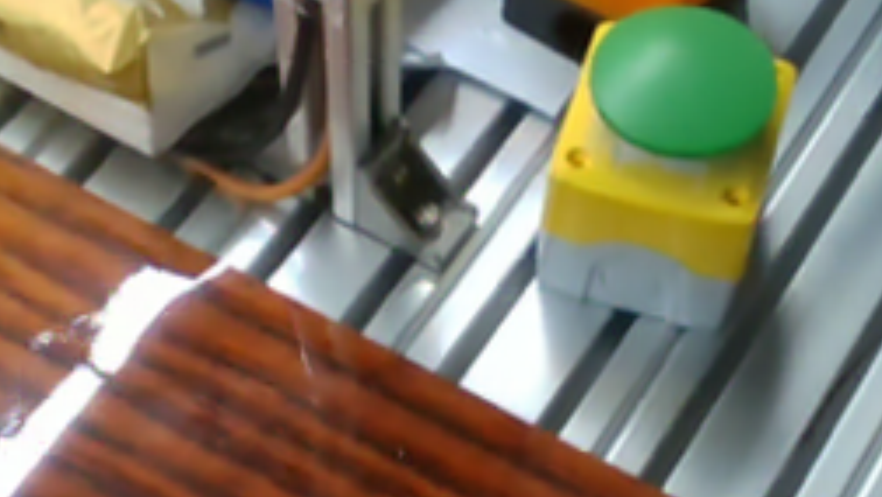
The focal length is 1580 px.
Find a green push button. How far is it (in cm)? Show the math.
Position in the image: (687, 68)
Edge pixels: (593, 84), (775, 84)
Size in the image = 775 - 593 = 182 px
True size ≈ 5.8 cm
Depth = focal length * true size / size in the image = 1580 * 5.8 / 182 = 50.4 cm
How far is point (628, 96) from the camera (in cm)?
50.4
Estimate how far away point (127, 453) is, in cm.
53.1
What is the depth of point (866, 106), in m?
0.616
